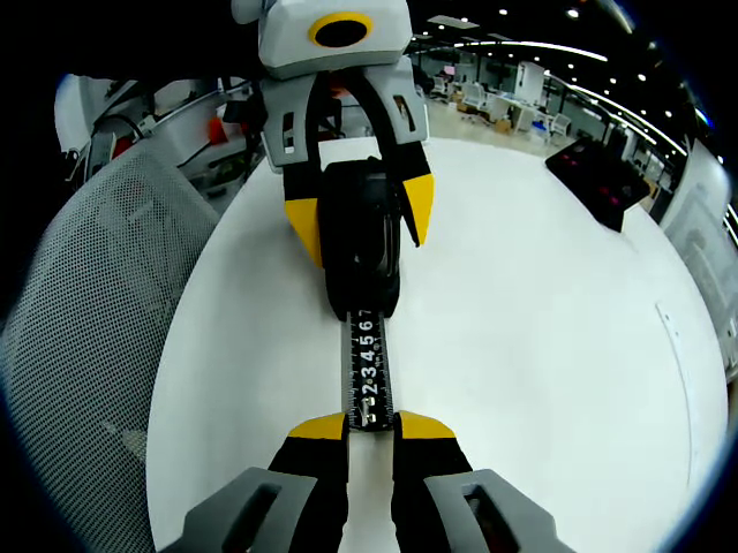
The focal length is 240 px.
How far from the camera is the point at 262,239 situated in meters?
0.220

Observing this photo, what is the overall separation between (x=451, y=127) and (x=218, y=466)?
347.2 cm

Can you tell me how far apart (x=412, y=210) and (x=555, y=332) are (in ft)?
0.481

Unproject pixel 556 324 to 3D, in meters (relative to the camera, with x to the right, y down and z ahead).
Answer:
(0.151, 0.026, 0.156)

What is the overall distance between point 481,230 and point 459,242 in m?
0.036

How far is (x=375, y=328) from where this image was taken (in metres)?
0.149

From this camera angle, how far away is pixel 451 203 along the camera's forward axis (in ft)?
0.820

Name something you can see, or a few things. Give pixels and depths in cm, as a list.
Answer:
- case (360, 247): 13.5 cm
- blade (367, 366): 13.1 cm

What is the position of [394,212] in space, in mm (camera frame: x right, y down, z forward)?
(14, -46, 136)

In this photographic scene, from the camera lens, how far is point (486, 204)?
0.832ft

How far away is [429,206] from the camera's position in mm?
148

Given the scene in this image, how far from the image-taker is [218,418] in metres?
0.117

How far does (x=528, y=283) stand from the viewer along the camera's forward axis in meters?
0.181

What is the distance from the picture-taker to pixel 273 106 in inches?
4.38

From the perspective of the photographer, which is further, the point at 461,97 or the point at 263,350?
the point at 461,97

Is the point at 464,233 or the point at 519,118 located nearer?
the point at 464,233

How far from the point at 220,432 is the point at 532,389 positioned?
7.93 inches

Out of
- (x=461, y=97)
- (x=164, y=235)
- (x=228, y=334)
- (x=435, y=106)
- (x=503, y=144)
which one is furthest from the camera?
(x=435, y=106)
